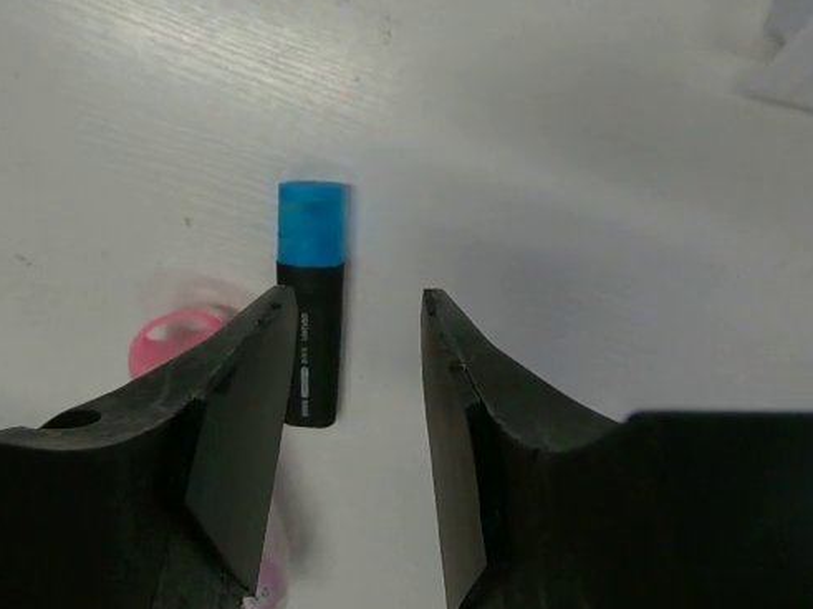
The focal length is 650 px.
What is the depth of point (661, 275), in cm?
26.6
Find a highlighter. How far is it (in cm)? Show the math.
Pixel: (312, 207)
Edge pixels: (308, 426), (314, 181)
Apparent size = √((314 - 308)² + (426 - 181)²) = 245 px
Real size ≈ 10.5 cm
Depth = focal length · real size / apparent size = 650 · 10.5 / 245 = 27.9 cm
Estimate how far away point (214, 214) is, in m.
0.274
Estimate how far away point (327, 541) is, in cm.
29.9
